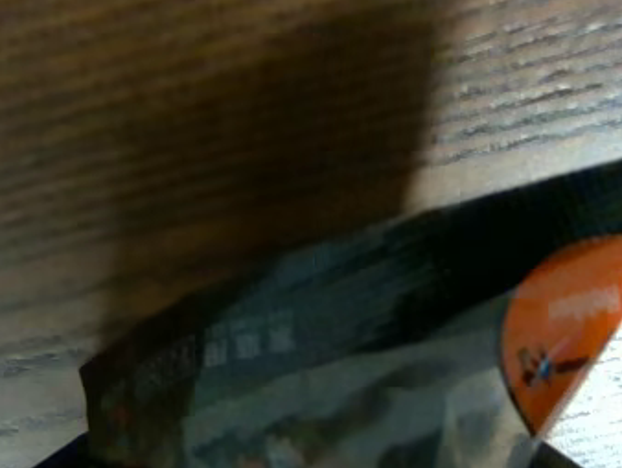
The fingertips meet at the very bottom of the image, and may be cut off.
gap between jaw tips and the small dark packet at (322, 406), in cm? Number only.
2.4
